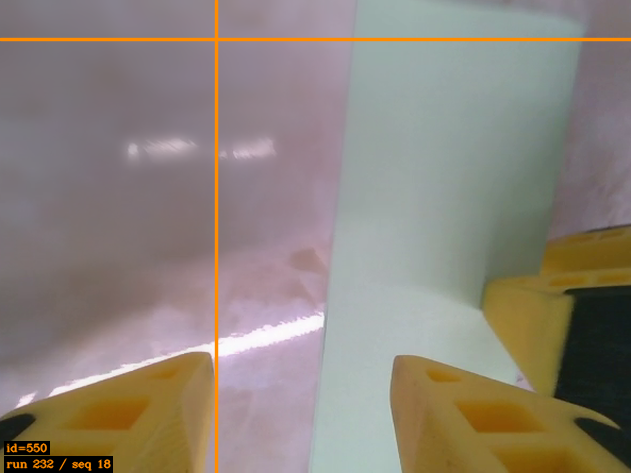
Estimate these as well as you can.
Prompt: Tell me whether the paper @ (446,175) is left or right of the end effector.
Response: Right for the paper @ (446,175).

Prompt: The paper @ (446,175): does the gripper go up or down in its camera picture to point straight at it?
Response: Up in the wrist-cam view.

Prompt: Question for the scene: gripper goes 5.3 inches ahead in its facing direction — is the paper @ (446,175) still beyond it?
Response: no

